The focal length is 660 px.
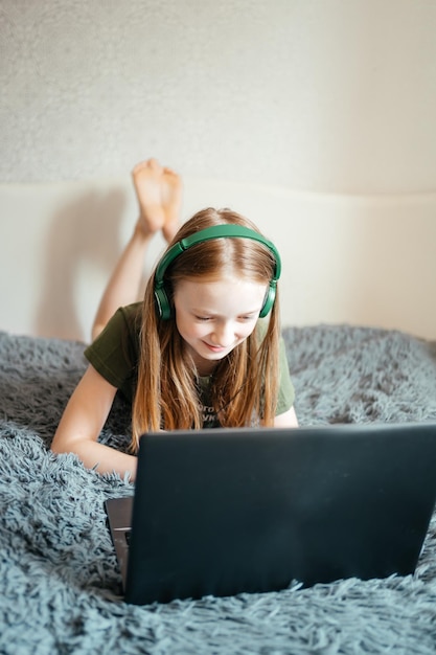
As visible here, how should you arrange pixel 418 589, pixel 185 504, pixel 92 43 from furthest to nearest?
pixel 92 43
pixel 418 589
pixel 185 504

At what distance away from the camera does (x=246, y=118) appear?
1650mm

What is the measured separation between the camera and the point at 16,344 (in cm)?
149

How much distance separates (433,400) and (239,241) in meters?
0.63

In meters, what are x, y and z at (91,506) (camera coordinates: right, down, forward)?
(-0.17, 0.24, 0.89)

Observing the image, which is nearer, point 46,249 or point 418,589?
point 418,589

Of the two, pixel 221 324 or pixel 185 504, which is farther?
pixel 221 324

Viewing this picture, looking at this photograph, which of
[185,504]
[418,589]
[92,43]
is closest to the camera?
[185,504]

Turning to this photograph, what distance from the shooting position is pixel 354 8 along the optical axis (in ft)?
5.24

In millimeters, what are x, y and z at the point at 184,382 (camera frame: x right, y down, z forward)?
(-55, 90, 1073)

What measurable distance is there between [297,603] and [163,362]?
44 centimetres

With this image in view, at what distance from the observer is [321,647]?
0.69 m

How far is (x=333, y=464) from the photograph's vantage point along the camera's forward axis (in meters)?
0.67

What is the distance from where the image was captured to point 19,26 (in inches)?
59.1

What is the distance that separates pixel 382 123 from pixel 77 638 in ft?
4.74

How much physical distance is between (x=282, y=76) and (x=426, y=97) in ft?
1.20

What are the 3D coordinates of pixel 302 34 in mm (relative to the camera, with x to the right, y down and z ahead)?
(207, -716, 1603)

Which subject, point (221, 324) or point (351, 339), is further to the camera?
point (351, 339)

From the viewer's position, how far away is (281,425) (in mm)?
1124

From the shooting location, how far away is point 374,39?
5.33 feet

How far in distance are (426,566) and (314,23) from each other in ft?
4.24

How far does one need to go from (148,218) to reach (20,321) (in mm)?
464

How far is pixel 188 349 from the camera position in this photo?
107 cm
